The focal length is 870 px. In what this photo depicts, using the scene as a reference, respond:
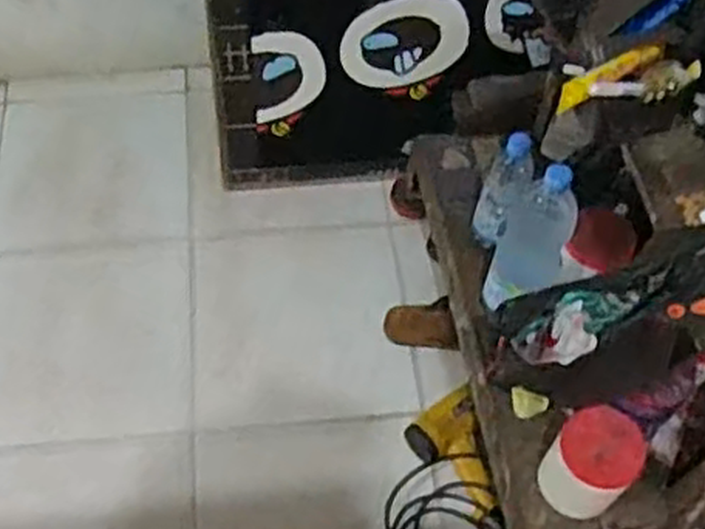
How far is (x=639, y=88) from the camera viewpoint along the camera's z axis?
3.100 feet

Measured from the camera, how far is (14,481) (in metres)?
1.462

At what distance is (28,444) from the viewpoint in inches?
58.26

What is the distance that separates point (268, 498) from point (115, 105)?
2.784 feet

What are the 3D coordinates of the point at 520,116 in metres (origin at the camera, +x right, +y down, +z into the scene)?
(0.292, -0.258, 1.523)

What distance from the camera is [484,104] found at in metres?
1.523

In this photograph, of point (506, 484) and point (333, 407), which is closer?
point (506, 484)

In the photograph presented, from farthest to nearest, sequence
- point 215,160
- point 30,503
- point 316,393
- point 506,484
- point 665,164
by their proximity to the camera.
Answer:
point 215,160, point 316,393, point 30,503, point 506,484, point 665,164

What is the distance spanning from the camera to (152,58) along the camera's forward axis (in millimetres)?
1873

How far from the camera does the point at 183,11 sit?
180.1 centimetres

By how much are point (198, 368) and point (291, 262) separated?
0.992 feet

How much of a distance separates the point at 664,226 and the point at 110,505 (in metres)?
1.000

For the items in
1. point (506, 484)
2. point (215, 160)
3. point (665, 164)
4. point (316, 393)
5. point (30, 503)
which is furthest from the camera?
point (215, 160)

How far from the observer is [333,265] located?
5.802ft

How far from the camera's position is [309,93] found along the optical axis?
5.537ft

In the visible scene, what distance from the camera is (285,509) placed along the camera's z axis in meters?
1.477

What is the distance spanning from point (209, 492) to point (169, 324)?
1.082 feet

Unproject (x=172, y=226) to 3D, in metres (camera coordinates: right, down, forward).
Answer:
(-0.362, -0.076, 1.720)

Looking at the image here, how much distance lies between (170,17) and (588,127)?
0.898 m

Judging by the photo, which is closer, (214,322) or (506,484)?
(506,484)

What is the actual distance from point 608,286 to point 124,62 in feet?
4.216

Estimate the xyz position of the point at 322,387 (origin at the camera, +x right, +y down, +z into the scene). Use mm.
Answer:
(-57, 231, 1630)
